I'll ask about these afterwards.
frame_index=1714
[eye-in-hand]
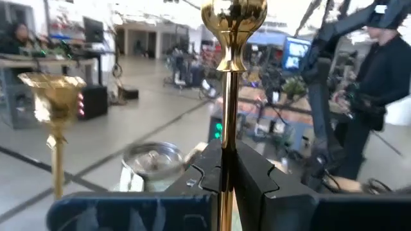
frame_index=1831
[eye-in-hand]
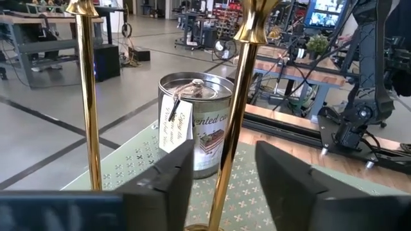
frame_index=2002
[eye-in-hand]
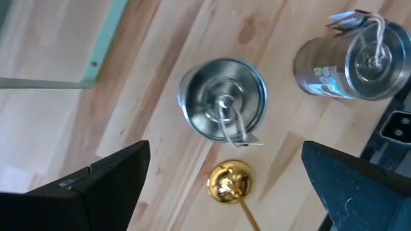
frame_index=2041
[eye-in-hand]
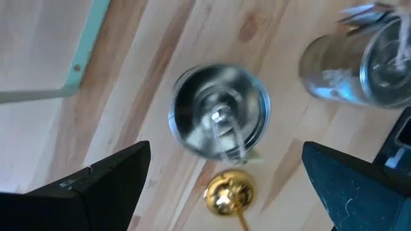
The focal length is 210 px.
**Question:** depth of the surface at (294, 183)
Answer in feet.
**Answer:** 0.9 feet

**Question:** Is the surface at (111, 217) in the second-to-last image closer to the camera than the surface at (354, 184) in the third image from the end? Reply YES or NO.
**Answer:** YES

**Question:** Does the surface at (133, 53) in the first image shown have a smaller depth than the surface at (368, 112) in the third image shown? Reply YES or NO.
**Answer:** NO

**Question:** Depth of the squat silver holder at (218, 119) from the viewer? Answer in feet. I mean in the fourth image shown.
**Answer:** 0.5 feet

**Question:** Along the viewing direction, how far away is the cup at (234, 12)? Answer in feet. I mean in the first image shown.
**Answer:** 0.3 feet

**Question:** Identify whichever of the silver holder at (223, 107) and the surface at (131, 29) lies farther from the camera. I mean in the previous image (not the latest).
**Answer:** the surface at (131, 29)

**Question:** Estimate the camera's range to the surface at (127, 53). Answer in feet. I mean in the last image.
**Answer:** 0.7 feet

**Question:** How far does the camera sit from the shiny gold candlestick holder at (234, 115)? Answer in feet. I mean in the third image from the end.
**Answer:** 0.3 feet

